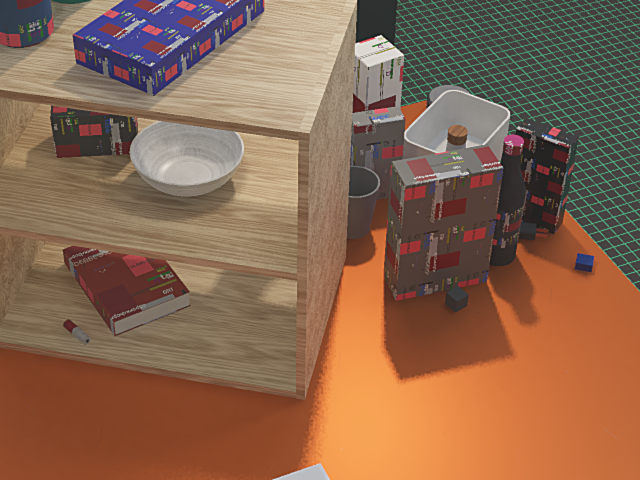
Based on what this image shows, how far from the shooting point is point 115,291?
1969 millimetres

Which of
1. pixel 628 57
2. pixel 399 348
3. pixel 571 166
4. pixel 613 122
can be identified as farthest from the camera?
pixel 628 57

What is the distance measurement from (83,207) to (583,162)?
2187mm

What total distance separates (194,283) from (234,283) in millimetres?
62

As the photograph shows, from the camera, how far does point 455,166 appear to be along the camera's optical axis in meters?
1.908

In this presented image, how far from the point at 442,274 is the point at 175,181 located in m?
0.455

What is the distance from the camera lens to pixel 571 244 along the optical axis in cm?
213.4

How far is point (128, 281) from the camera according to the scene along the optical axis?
6.514 ft

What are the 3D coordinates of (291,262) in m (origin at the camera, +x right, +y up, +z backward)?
(-0.038, -0.030, -1.725)

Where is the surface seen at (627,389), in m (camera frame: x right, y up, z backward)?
(0.450, -0.219, -1.898)

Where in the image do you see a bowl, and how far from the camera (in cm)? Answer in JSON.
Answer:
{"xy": [186, 157], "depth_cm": 188.1}

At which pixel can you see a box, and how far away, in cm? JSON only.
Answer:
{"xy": [378, 142], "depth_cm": 212.7}

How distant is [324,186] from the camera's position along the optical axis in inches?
68.58

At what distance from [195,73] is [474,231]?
0.554 m

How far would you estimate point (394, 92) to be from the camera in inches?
87.57

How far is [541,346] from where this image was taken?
1.959 meters

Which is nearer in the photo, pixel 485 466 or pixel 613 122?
pixel 485 466

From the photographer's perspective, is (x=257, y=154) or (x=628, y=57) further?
(x=628, y=57)

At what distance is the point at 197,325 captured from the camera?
1.960 m
